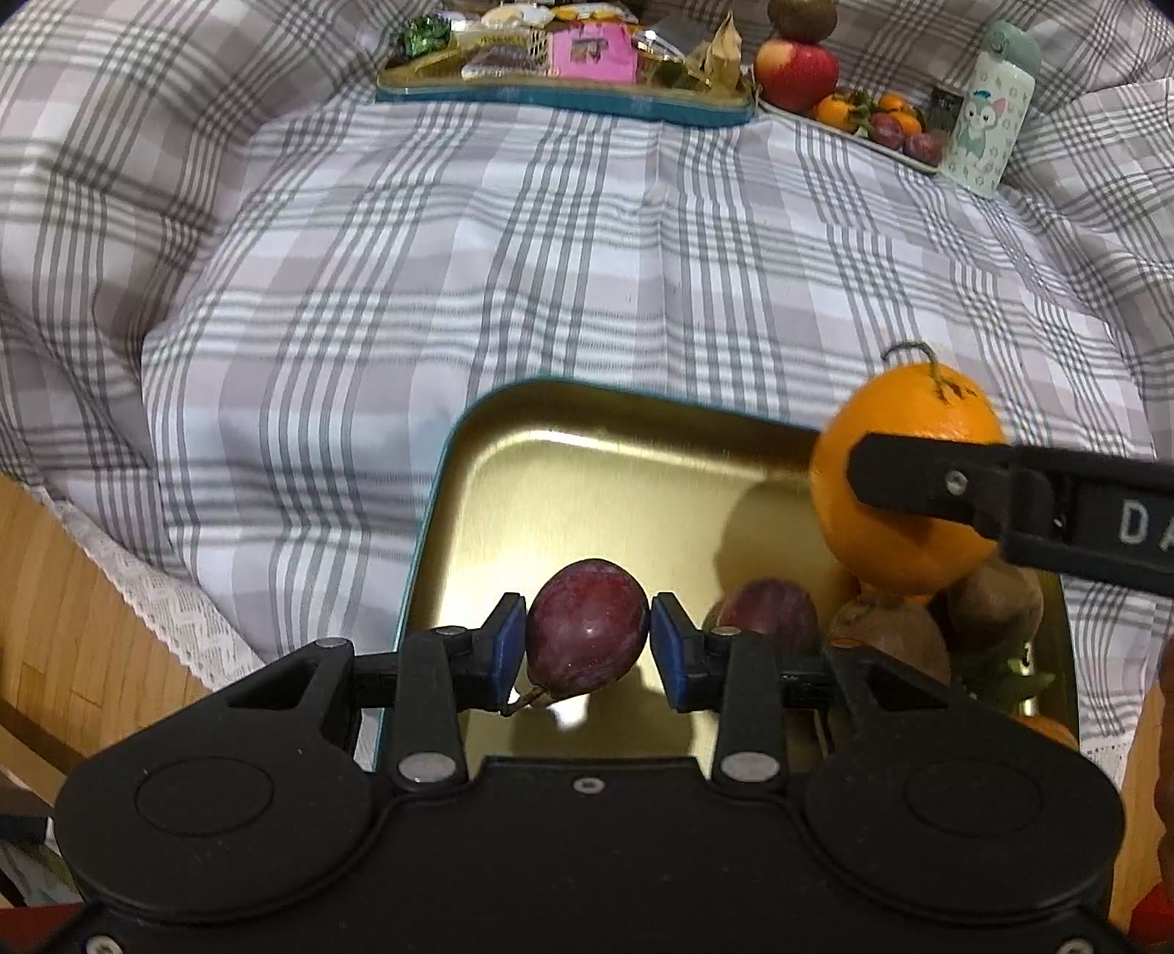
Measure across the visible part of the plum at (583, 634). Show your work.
Real span ≈ 4.0 cm
Opposite edges: (566, 699), (605, 560)
Apparent span = √((605 − 566)² + (699 − 560)²) = 144 px
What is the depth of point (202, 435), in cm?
21.7
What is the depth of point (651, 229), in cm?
28.4
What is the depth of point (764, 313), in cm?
26.3
